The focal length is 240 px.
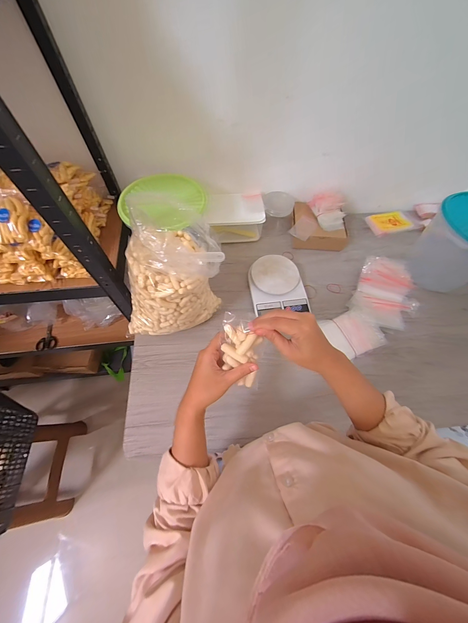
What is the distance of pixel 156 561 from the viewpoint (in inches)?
11.12

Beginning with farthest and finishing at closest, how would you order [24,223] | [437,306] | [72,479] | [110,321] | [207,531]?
[72,479], [110,321], [437,306], [24,223], [207,531]

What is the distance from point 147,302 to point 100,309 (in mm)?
536

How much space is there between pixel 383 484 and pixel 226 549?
0.160 meters

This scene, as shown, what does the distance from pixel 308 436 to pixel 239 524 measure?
0.134m

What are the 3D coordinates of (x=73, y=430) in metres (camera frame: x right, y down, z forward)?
(-0.780, 0.579, 1.175)

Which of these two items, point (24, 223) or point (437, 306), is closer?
point (24, 223)

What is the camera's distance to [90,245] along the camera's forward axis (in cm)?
49.2

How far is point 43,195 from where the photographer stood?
0.370m

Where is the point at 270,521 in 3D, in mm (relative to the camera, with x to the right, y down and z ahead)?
(35, 203, 232)

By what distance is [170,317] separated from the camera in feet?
1.717

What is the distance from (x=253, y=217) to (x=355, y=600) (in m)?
0.722

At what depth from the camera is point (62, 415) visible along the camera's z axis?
1.351 m

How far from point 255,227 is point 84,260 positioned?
49.5 centimetres

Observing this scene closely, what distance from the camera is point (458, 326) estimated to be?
67.3 centimetres

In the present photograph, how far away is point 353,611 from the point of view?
0.118 meters

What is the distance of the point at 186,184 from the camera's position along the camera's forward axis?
628 millimetres

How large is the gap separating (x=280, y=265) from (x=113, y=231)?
18.60 inches

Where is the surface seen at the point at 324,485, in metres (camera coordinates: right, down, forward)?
(0.093, 0.178, 0.247)

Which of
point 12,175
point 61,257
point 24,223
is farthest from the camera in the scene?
point 61,257

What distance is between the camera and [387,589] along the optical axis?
4.64 inches

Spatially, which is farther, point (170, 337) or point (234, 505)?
point (170, 337)

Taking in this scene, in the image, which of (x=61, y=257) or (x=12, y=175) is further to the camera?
(x=61, y=257)
